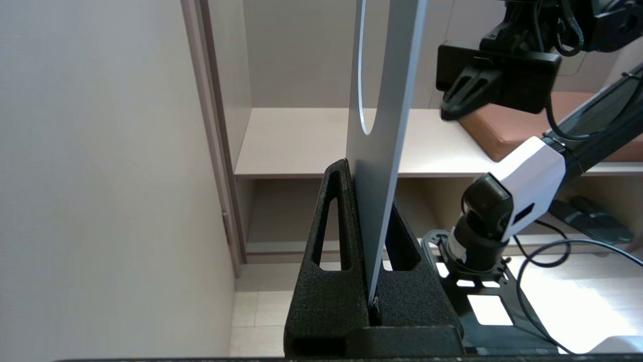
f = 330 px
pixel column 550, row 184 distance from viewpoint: 0.455 metres
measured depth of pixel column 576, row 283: 1.198 metres
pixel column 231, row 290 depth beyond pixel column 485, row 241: 0.511 metres
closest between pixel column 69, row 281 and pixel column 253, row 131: pixel column 69, row 281
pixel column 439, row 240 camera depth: 0.601 metres
